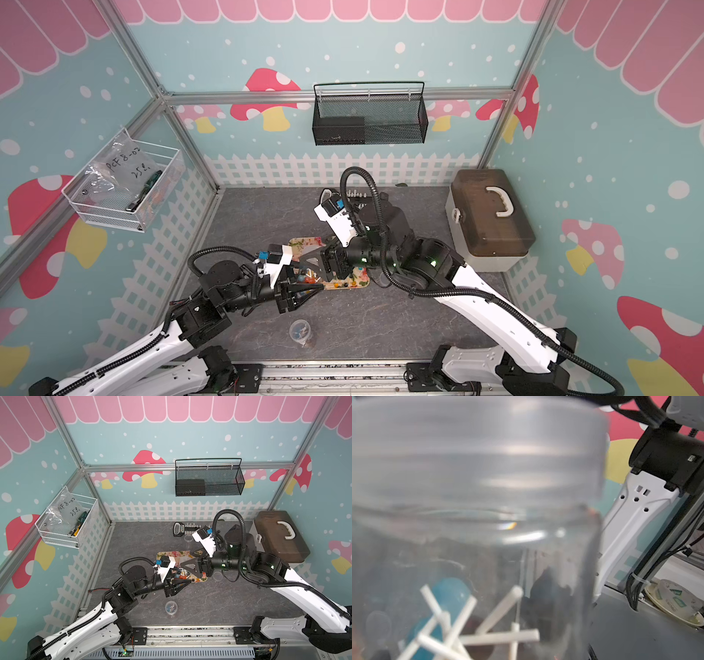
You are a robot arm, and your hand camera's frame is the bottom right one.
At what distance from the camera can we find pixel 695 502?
2.290ft

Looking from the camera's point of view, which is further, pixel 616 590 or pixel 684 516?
pixel 616 590

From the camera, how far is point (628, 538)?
42.7 cm

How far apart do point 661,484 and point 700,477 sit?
0.04 m

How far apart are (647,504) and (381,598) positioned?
0.42 meters

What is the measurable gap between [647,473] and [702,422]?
0.09m

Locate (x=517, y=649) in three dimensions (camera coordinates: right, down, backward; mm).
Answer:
(-3, 27, -63)

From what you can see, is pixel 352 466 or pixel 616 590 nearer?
pixel 352 466

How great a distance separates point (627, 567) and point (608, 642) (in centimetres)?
25.9

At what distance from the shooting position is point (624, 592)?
2.710ft

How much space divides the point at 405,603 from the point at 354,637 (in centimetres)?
1.8

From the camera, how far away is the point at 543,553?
6.2 centimetres

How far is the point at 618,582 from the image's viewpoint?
843 millimetres

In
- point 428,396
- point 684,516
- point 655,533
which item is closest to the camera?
point 428,396

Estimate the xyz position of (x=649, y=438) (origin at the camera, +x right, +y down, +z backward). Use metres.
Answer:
(0.164, -0.121, -0.424)

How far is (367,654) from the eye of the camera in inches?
2.15

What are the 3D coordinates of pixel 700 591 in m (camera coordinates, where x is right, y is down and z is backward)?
(0.515, 0.185, -0.991)

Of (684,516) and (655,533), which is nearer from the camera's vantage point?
(684,516)

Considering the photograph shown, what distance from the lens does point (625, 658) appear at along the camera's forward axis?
609mm

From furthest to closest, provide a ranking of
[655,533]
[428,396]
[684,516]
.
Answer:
[655,533] → [684,516] → [428,396]

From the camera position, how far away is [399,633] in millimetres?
54

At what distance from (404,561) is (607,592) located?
2.596 feet

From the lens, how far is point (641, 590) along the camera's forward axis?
807mm
